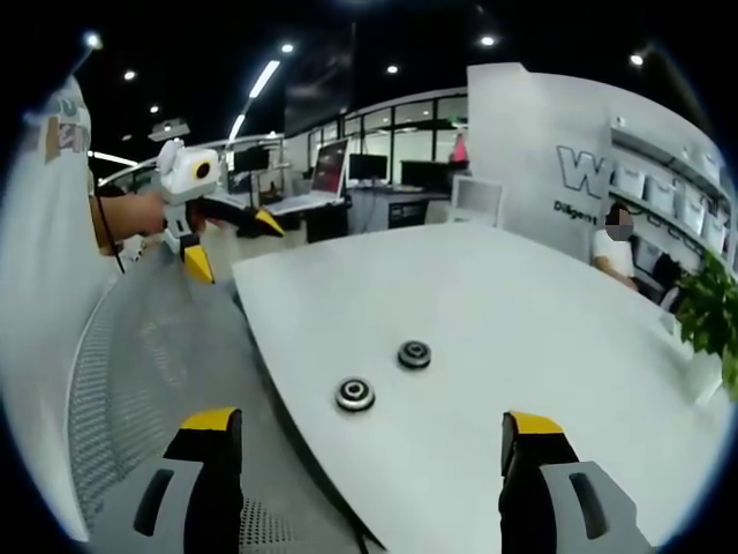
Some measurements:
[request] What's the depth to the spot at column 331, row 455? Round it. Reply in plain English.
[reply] Roughly 19 centimetres.
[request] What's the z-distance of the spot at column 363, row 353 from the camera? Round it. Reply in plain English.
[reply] That's 32 centimetres.
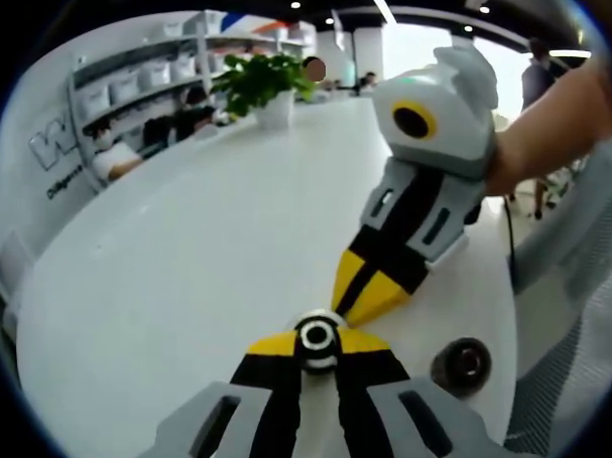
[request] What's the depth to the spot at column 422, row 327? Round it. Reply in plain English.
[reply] Roughly 13 centimetres.
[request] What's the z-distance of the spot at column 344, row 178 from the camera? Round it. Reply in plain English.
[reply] That's 31 centimetres.
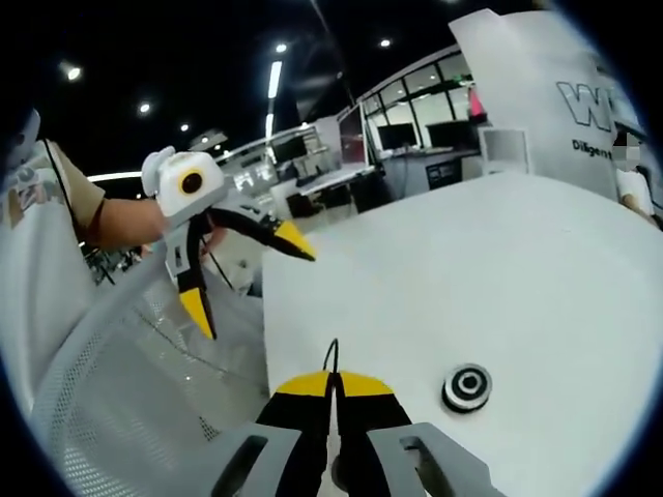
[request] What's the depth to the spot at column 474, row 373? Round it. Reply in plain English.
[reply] Roughly 14 centimetres.
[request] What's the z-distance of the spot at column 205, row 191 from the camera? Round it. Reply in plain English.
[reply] That's 18 centimetres.
